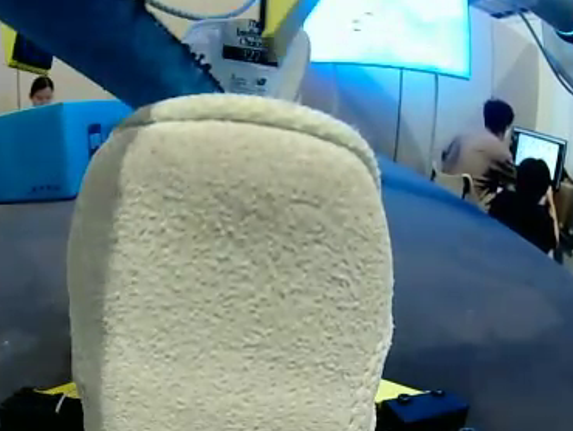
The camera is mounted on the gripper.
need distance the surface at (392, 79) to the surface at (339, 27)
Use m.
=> Approximately 0.51 m.
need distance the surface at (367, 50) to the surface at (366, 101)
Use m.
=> Approximately 0.43 m.
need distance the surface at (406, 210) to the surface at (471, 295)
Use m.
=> Approximately 0.22 m.
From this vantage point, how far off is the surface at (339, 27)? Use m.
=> Approximately 1.80 m.
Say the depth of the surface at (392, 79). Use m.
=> Approximately 2.03 m.
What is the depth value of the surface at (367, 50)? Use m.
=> Approximately 1.77 m.
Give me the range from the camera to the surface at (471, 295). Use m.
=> Approximately 0.24 m.
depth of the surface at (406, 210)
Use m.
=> Approximately 0.44 m.
